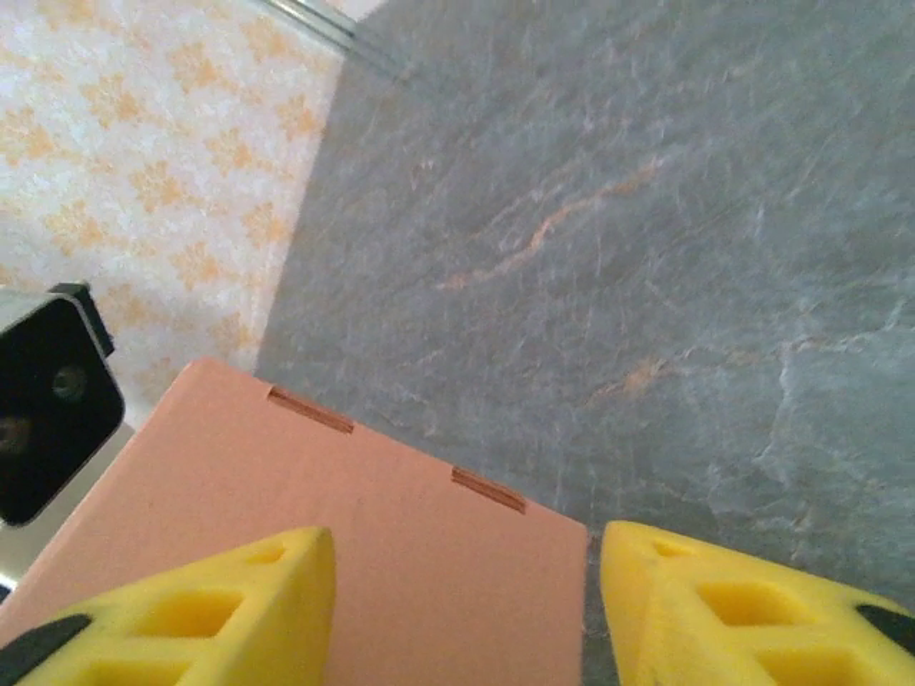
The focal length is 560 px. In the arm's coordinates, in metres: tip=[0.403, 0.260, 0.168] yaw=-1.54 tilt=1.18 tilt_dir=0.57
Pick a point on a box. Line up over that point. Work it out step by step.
Box: at (359, 549)
Going straight down, the gripper lands at: (828, 578)
Error right in the picture ~ -0.026 m
Error up in the picture ~ 0.001 m
Picture right, in the arm's axes = (cos(yaw), sin(yaw)) = (cos(-1.54), sin(-1.54)) = (0.031, -1.000)
Picture up, in the arm's axes = (-sin(yaw), cos(yaw)) = (1.000, 0.031)
Move = error right * picture right + error up * picture up = -0.026 * (0.031, -1.000) + 0.001 * (1.000, 0.031) = (0.000, 0.026) m
Target = tip + move = (0.403, 0.260) + (0.000, 0.026) = (0.403, 0.286) m
Distance to move = sqrt(0.000**2 + 0.026**2) = 0.026 m
Already lined up (within 0.02 m)? 0.026 >= 0.02, so no
